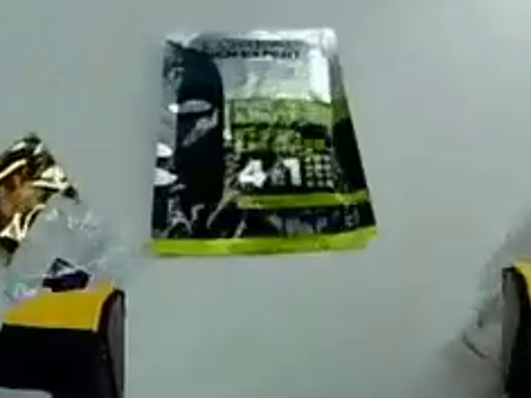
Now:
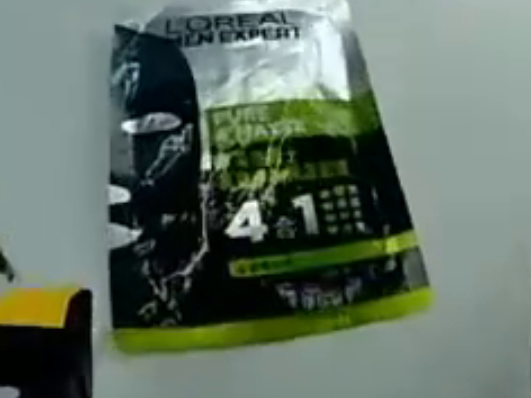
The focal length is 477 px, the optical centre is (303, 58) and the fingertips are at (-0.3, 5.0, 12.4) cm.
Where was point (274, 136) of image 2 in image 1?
[275, 121]
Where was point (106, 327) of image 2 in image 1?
[147, 239]
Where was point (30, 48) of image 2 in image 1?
[98, 51]
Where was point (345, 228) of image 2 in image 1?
[319, 183]
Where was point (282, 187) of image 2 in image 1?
[278, 153]
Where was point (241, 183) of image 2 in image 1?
[251, 148]
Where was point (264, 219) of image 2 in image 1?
[263, 171]
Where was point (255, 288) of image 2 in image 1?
[255, 219]
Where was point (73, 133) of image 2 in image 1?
[129, 110]
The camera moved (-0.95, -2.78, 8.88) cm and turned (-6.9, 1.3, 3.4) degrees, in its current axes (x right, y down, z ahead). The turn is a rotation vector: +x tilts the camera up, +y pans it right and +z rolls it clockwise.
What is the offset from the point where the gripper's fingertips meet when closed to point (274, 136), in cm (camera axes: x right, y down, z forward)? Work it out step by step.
Same point in image 1: (275, 121)
Lens distortion: small
With the camera's turn undone = (275, 121) rotated by (6.9, -1.3, -3.4) degrees = (266, 65)
Parallax in y = 65 - 136 = -71 px
Pixels from centre = 65 - 58 = 7 px
Depth = (focal length · move down - pixels from centre · move ahead) / parallax = (477 · (-2.78) - 7 · 8.88) / (-71) = (-1326.06 - 62.16) / (-71) = -1388.22 / (-71) = 19.6 cm
Right of the camera = (x - centre x) · depth / focal length = (274 - 303) · 19.6 / 477 = -1.2 cm
Down from the camera = (y - centre y) · depth / focal length = (136 - 58) · 19.6 / 477 = 3.2 cm
Offset = (right, down, depth) - fingertips = (-1.2, 3.2, 19.6) - (-0.3, 5.0, 12.4) = (-0.9, -1.8, 7.2) cm
If I closed now, would that point be between the fingertips? no
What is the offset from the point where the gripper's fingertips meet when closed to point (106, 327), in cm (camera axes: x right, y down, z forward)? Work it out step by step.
Same point in image 1: (147, 239)
Lens distortion: too large to triangulate
Depth by eye ≈ 14.3 cm
Right of the camera ≈ -7.2 cm
Down from the camera ≈ 9.8 cm
Offset = (right, down, depth) - fingertips = (-7.2, 9.8, 14.3) - (-0.3, 5.0, 12.4) = (-6.9, 4.8, 1.9) cm
If I closed now, would that point be between the fingertips? no
